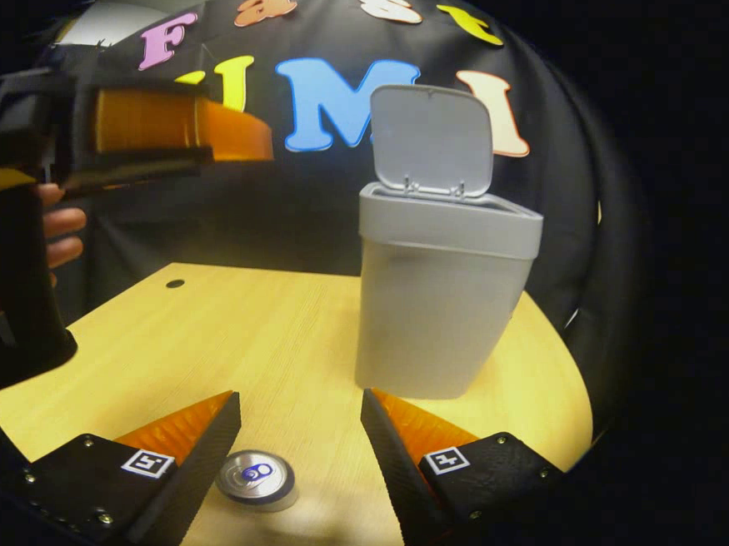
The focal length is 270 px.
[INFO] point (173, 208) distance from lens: 59 cm
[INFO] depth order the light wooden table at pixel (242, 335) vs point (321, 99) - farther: point (321, 99)
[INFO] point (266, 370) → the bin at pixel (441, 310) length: 27 cm
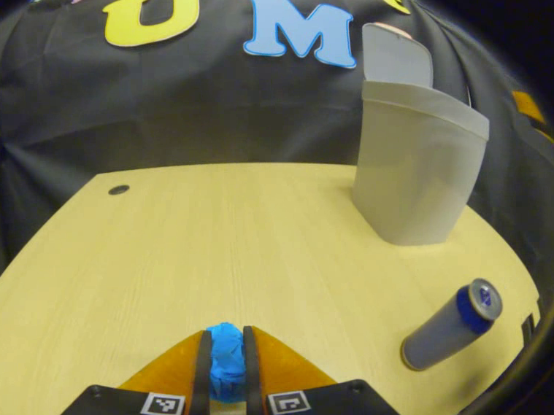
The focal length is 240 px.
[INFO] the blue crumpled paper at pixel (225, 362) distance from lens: 9 cm
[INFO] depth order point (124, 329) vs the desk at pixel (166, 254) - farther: the desk at pixel (166, 254)
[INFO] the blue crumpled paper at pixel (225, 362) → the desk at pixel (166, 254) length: 30 cm
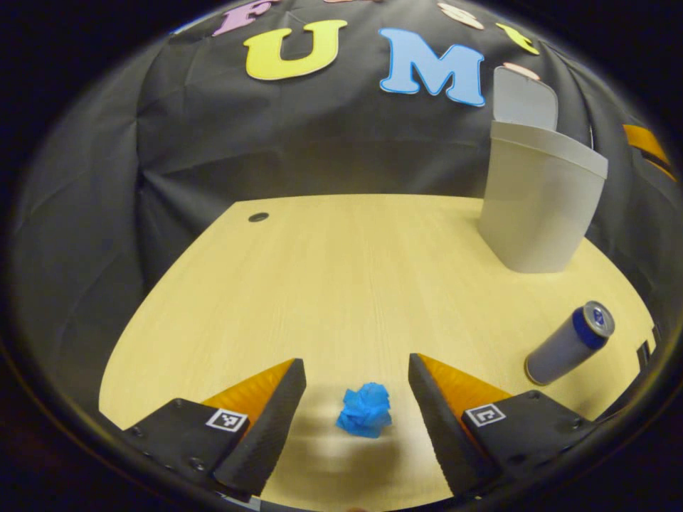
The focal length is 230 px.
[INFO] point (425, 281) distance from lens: 37 cm
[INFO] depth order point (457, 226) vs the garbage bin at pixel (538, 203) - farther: point (457, 226)
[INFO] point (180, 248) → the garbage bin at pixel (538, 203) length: 119 cm
